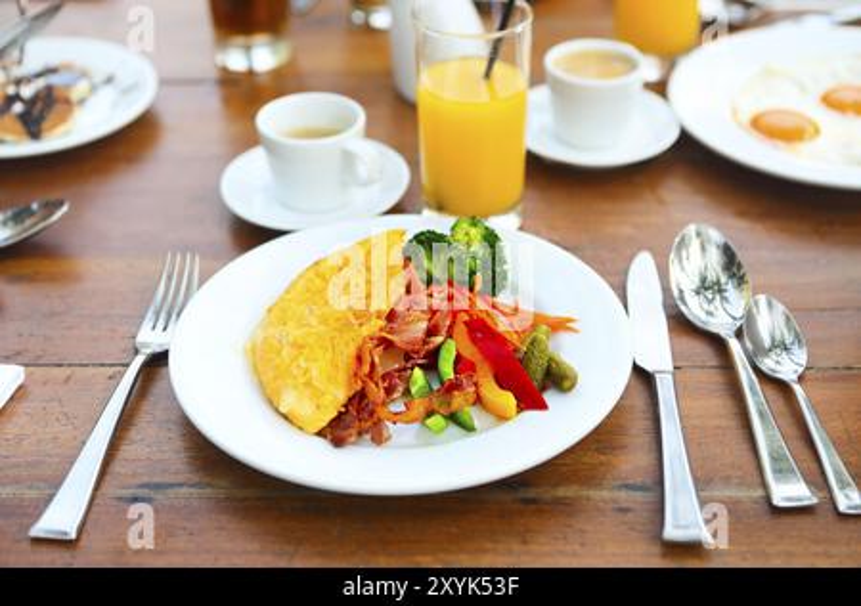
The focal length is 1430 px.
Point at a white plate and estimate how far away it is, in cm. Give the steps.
Position in the image: (408, 448)
Opposite edges: (171, 371), (626, 379)
Apparent size = √((626 - 171)² + (379 - 371)²) = 455 px
Real size ≈ 25.1 cm
Distance = focal length × real size / apparent size = 1430 × 25.1 / 455 = 78.9 cm
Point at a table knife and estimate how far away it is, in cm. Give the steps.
Position in the image: (666, 400)
Opposite edges: (640, 255), (689, 541)
Apparent size = √((689 - 640)² + (541 - 255)²) = 290 px
Real size ≈ 17.1 cm
Distance = focal length × real size / apparent size = 1430 × 17.1 / 290 = 84.3 cm
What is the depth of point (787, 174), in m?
0.998
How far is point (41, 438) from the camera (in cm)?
80.7
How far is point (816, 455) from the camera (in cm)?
78.6
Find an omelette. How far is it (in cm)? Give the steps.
Position in the image: (326, 329)
Opposite edges: (278, 410), (393, 230)
Apparent size = √((393 - 278)² + (410 - 230)²) = 214 px
Real size ≈ 12.3 cm
Distance = focal length × real size / apparent size = 1430 × 12.3 / 214 = 82.2 cm
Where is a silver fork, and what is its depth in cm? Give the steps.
Position in the image: (104, 429)
Opposite edges: (54, 540), (192, 257)
Apparent size = √((192 - 54)² + (540 - 257)²) = 315 px
Real size ≈ 17.5 cm
Distance = focal length × real size / apparent size = 1430 × 17.5 / 315 = 79.4 cm
